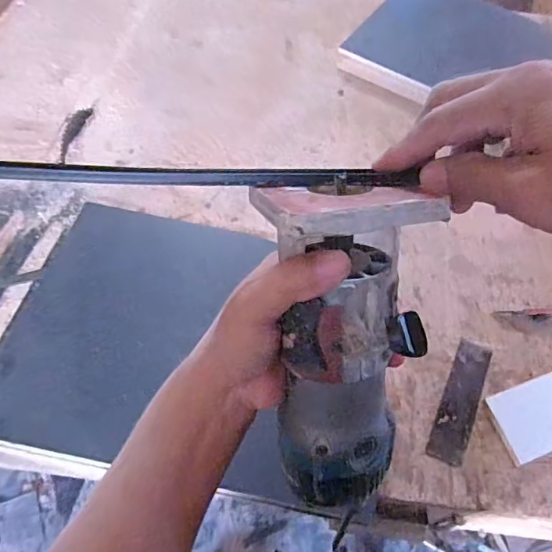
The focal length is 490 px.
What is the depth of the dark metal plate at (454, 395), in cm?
74.3
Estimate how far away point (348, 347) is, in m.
0.262
